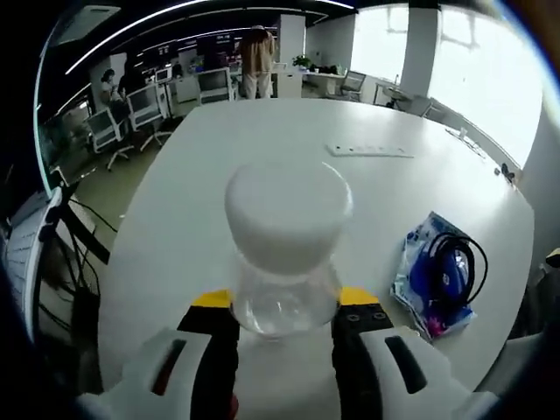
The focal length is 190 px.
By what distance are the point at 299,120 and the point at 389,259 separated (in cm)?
50.5

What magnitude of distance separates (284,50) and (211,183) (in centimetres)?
584.9

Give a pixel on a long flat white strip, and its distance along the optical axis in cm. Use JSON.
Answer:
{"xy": [368, 151], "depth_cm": 42.6}

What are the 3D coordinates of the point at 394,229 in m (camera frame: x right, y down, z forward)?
(0.171, 0.033, 0.254)

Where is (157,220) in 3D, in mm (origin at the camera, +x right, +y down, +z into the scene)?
(-210, 20, 248)

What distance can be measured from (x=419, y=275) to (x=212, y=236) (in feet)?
0.932

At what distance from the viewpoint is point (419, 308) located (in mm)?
155

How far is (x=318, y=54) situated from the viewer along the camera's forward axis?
4.212m

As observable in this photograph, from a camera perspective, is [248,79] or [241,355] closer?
[241,355]

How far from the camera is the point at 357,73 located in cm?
226.3

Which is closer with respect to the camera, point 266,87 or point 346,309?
point 346,309

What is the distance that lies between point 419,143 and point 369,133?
0.779 ft

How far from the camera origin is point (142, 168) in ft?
5.624

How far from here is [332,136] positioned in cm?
47.3

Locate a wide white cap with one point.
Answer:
[287, 255]

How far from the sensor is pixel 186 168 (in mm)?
351

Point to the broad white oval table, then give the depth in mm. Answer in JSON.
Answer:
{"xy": [262, 149], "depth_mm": 405}

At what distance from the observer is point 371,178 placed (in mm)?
344

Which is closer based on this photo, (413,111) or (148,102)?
(413,111)

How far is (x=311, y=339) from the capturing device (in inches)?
5.96
